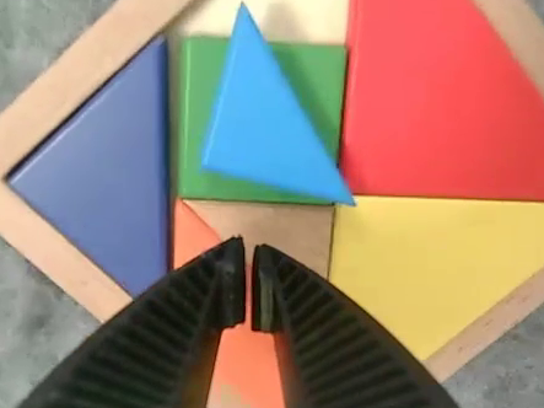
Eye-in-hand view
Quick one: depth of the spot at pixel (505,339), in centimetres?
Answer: Its depth is about 15.6 cm.
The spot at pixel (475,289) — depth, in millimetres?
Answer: Around 141 mm.
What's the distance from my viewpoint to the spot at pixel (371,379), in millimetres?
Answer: Estimated at 89 mm.
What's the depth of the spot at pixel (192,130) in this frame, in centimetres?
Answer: It's about 12.1 cm away.
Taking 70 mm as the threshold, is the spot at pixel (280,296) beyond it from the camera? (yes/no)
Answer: Yes
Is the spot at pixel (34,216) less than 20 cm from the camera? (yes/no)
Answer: Yes
